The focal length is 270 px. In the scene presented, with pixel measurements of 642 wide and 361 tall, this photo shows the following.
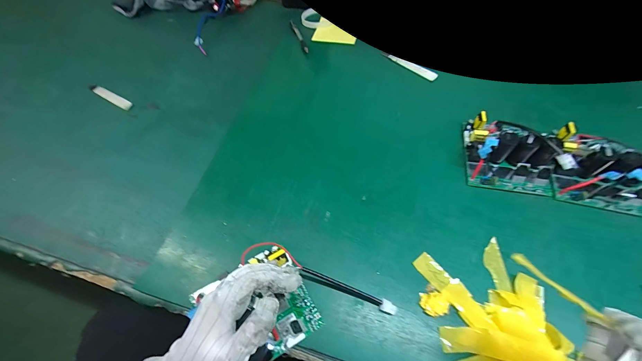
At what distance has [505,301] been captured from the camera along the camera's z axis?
1.117ft

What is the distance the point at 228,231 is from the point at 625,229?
590 millimetres

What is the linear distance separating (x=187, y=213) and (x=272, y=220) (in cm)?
13.6

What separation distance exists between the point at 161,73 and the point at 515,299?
82.1 centimetres

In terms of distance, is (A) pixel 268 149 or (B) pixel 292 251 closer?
(B) pixel 292 251

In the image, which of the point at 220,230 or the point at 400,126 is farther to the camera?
the point at 400,126

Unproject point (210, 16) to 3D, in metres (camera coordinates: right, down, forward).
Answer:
(-0.291, -0.428, 0.718)

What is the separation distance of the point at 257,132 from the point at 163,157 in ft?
0.571

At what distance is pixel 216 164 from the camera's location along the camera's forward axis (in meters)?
0.469

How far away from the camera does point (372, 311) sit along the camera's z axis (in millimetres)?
352

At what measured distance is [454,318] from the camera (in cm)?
34.2

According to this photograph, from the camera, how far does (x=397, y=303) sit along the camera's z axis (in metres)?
0.356

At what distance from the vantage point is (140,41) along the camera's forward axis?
739 mm

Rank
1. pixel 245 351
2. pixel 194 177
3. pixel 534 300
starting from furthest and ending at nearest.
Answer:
pixel 194 177
pixel 534 300
pixel 245 351

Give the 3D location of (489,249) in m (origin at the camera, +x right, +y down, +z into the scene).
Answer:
(0.238, 0.098, 0.388)

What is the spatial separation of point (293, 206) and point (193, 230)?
158 millimetres

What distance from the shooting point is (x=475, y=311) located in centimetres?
34.2

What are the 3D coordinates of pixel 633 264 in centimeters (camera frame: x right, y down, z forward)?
(42.6, 11.5, 37.4)

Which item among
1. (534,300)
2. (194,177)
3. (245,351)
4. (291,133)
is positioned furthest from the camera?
(291,133)

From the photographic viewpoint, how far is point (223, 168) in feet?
1.523

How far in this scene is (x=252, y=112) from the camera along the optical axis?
0.530 meters

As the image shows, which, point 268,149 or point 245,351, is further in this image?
point 268,149

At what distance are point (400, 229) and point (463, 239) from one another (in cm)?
9.2
